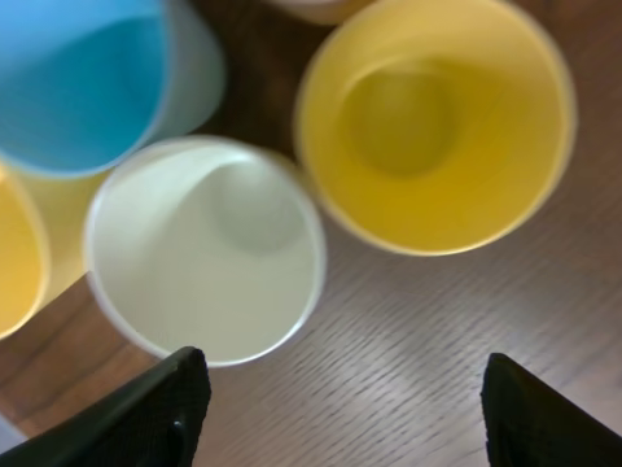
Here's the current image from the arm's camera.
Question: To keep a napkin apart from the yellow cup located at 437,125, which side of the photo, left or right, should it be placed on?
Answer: Left

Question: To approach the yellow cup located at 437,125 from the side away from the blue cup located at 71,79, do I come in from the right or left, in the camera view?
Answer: Right

